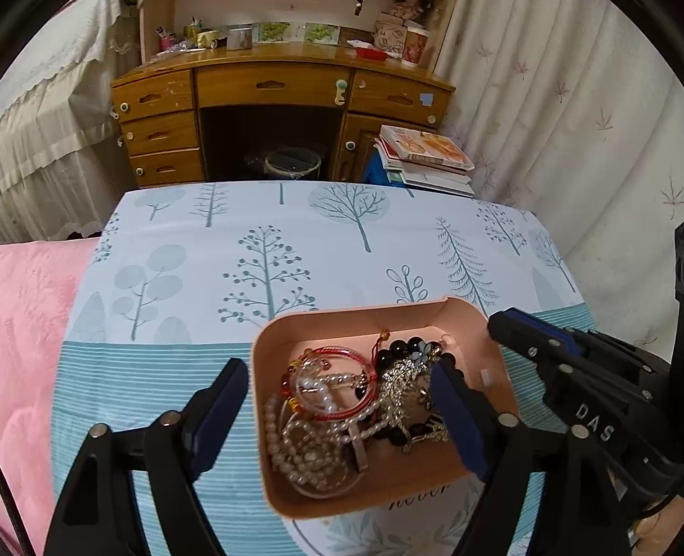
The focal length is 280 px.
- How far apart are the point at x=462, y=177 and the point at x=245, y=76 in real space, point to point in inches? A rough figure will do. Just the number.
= 29
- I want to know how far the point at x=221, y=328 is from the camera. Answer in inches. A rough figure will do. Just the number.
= 8
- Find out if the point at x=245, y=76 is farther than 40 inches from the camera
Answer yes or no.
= No
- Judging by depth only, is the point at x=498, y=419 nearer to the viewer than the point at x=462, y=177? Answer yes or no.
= Yes
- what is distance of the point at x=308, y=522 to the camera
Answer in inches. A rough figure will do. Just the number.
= 5
